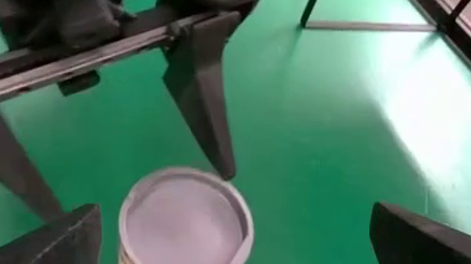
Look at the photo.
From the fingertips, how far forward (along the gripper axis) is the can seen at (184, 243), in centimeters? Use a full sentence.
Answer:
The remaining forward travel before the fingers are even with the can seen at (184, 243) is 7.1 centimeters.
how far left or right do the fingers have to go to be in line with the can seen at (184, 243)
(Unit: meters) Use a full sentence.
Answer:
The sideways correction needed to align the end effector with the can seen at (184, 243) is 0.022 meters to the left.
